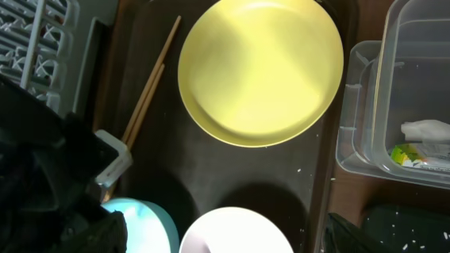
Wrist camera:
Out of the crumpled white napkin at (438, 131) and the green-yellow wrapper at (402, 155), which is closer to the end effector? green-yellow wrapper
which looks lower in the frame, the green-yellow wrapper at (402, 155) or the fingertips the fingertips
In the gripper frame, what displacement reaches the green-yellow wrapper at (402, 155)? right by 159 mm / down by 33 mm / forward by 130 mm
